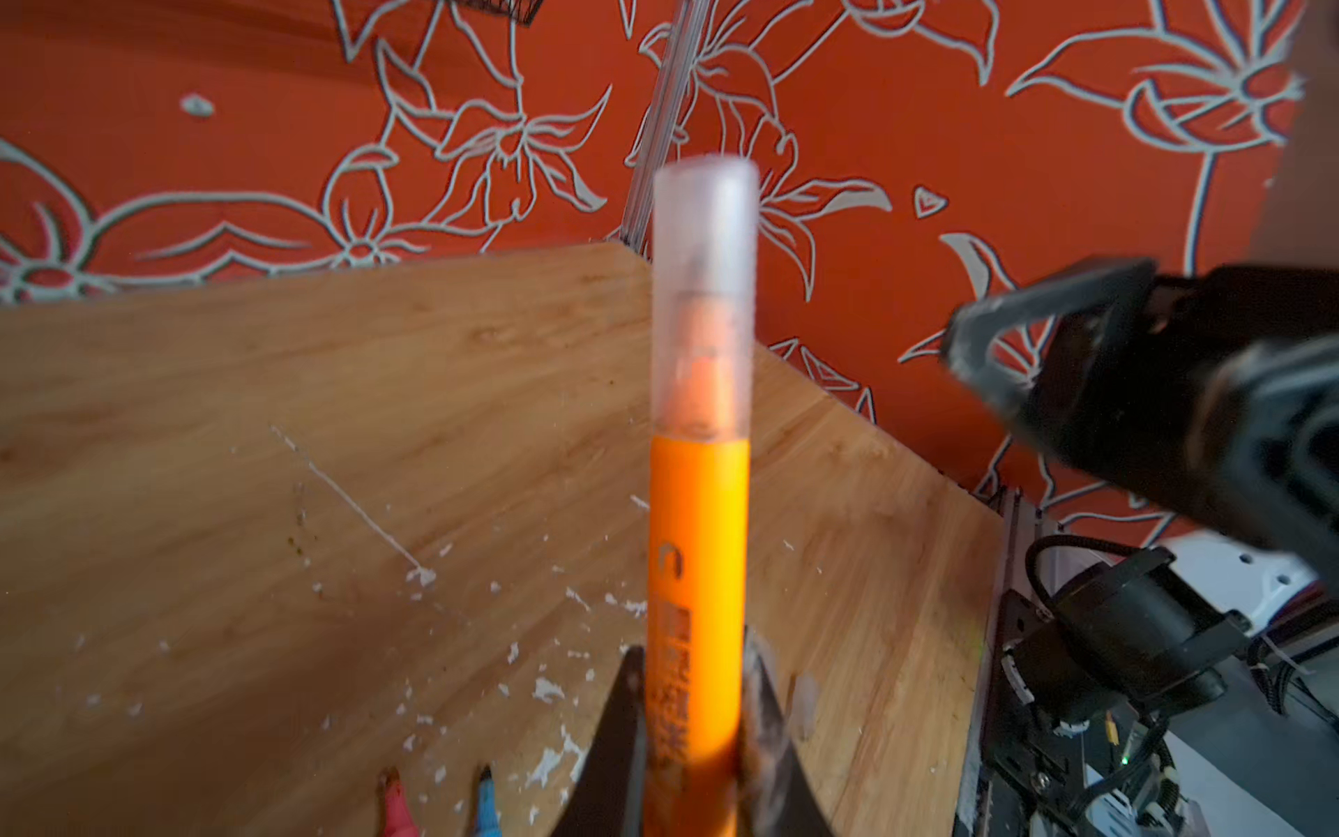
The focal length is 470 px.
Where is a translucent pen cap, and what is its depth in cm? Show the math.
Position in the image: (704, 268)
Edge pixels: (653, 297), (754, 299)
Size in pixels = sqrt((754 - 653)**2 + (299 - 297)**2) = 101 px
Physical size ~ 1.5 cm
Distance from the camera = focal length * physical size / size in pixels = 470 * 1.5 / 101 = 7.0 cm
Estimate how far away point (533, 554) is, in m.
0.346
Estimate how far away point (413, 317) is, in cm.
49.6
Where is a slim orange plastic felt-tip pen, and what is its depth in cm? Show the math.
Position in the image: (708, 187)
Edge pixels: (651, 495), (747, 497)
Size in pixels = sqrt((747 - 651)**2 + (497 - 495)**2) = 96 px
Physical size ~ 1.5 cm
Distance from the camera = focal length * physical size / size in pixels = 470 * 1.5 / 96 = 7.3 cm
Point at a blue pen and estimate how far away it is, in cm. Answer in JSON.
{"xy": [485, 806], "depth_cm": 23.1}
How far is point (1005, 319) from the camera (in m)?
0.131
